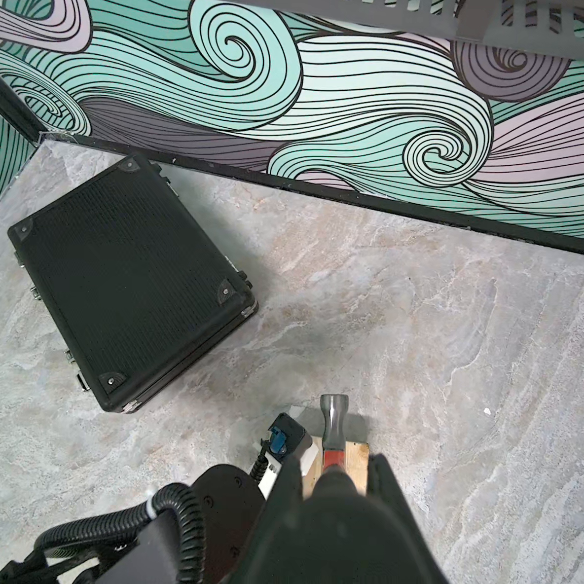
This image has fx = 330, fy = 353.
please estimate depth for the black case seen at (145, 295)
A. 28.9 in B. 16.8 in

B.

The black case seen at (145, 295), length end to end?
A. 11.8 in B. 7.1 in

A.

